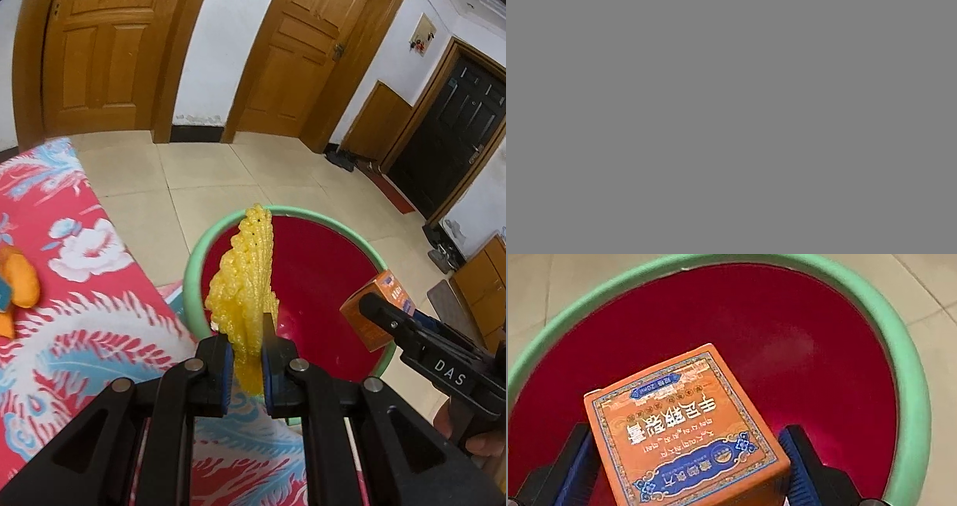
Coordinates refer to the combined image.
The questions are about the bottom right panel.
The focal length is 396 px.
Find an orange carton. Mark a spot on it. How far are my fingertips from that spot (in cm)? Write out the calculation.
Where the fingertips would meet: at (694, 440), depth ~ 12.9 cm
Orange carton: at (685, 446), depth ~ 9.8 cm
Ahead = object depth - fingertip depth = 9.8 - 12.9 = -3.1 cm
Right of the fingertips ~ -0.3 cm
Down from the fingertips ~ -0.7 cm
Straight-line distance = sqrt(ahead**2 + right**2 + down**2) = sqrt((-3.1)**2 + (-0.3)**2 + (-0.7)**2) = 3.2 cm
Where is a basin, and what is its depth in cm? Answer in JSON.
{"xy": [891, 340], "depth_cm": 15.7}
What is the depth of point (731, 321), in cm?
29.0
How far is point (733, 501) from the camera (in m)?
0.090
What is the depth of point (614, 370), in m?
0.298
